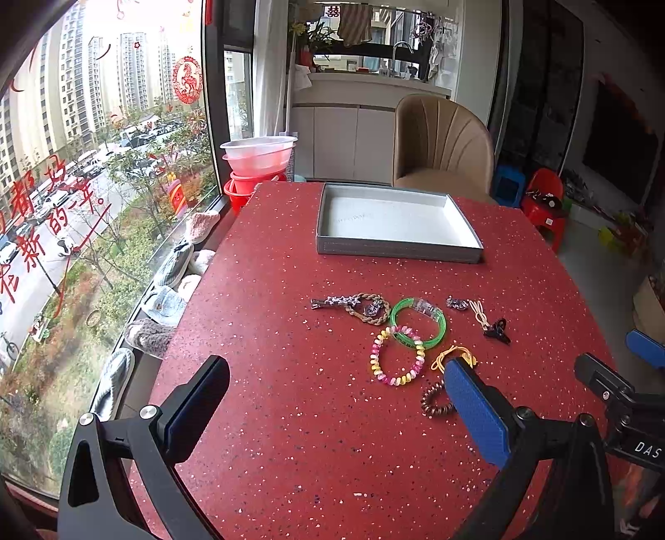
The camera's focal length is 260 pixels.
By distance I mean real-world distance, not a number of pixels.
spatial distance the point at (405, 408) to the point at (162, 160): 112.5cm
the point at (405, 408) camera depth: 24.0cm
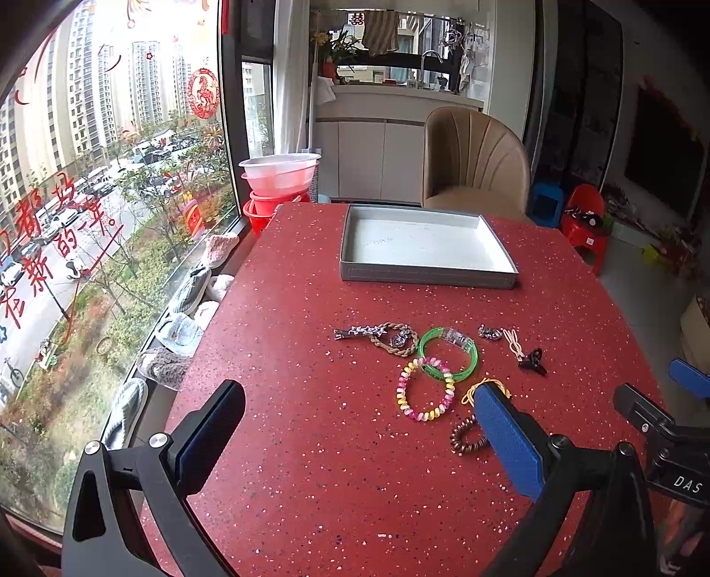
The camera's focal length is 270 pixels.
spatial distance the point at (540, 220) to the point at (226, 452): 209.5cm
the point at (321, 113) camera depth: 136.7cm
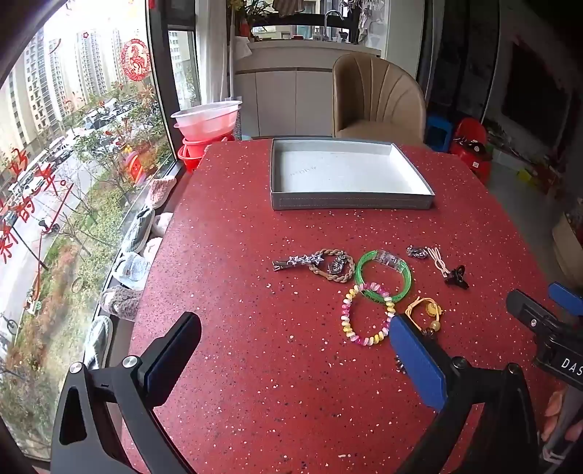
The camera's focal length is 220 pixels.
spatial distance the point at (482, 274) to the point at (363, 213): 23.4cm
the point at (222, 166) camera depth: 44.3cm
